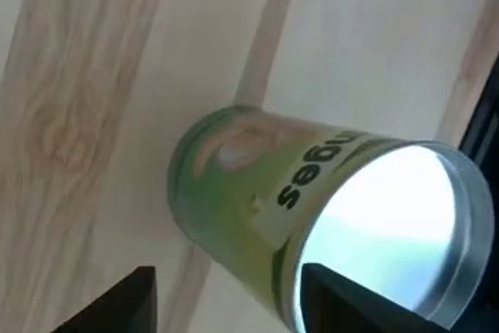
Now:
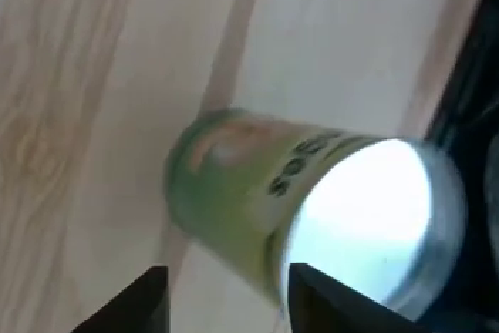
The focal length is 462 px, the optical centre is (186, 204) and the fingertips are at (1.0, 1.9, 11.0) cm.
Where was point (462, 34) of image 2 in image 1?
out of view
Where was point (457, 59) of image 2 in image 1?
out of view
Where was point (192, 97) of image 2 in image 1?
[224, 89]
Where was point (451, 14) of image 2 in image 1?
[497, 3]
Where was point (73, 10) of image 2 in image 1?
out of view
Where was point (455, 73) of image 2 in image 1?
out of view
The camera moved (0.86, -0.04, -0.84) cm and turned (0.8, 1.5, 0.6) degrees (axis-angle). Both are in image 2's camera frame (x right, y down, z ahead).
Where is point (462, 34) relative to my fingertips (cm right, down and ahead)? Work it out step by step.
Match in image 1: out of view, so can't triangulate
Depth ≈ 24.8 cm
Right of the camera ≈ 15.0 cm
Down from the camera ≈ -9.2 cm
From the fingertips = (right, down, depth) - fingertips = (15.0, -9.2, 24.8) - (1.0, 1.9, 11.0) = (14.0, -11.1, 13.8) cm
Between the fingers? no
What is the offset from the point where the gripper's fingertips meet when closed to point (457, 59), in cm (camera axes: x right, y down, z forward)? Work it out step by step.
Match in image 1: out of view, so can't triangulate
Depth ≈ 24.9 cm
Right of the camera ≈ 14.8 cm
Down from the camera ≈ -7.9 cm
From the fingertips = (right, down, depth) - fingertips = (14.8, -7.9, 24.9) - (1.0, 1.9, 11.0) = (13.8, -9.8, 13.9) cm
Between the fingers? no
